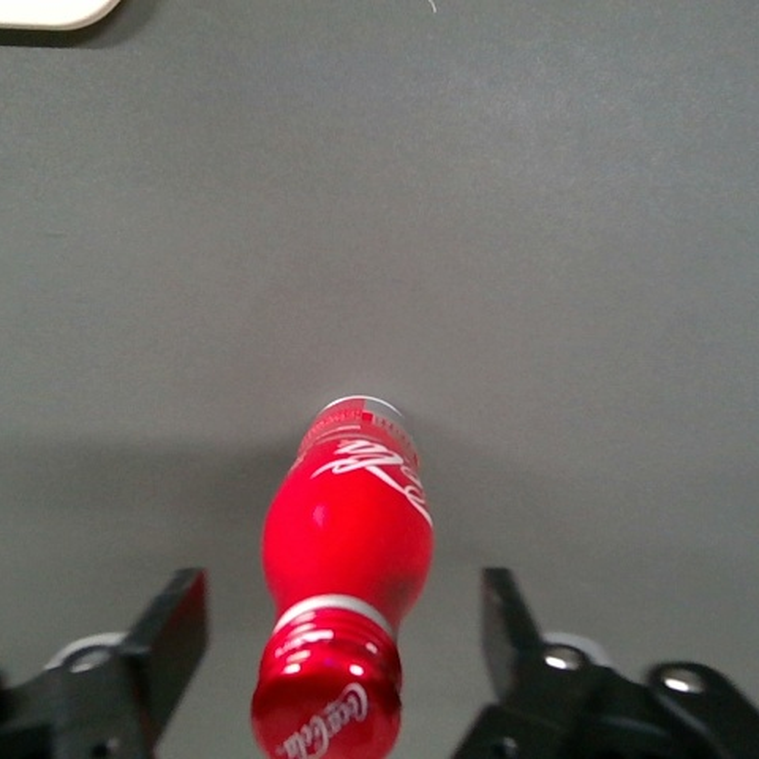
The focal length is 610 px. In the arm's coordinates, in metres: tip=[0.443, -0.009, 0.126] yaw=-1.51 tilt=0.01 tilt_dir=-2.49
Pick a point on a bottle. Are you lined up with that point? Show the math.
Bottle: at (347, 541)
Spot straight below the gripper: (335, 589)
Error right in the image ≈ 0.004 m
Error up in the image ≈ 0.017 m
Image right, in the arm's axes = (cos(yaw), sin(yaw)) = (cos(-1.51), sin(-1.51)) = (0.061, -0.998)
Image up, in the arm's axes = (-sin(yaw), cos(yaw)) = (0.998, 0.061)
Move = error right × image right + error up × image up = 0.004 × (0.061, -0.998) + 0.017 × (0.998, 0.061) = (0.017, -0.003) m
Target = tip + move = (0.443, -0.009) + (0.017, -0.003) = (0.460, -0.012) m
Length of the move = √(0.017² + (-0.003)²) = 0.017 m
Lined up (within 0.02 m)? 0.017 < 0.02, so yes
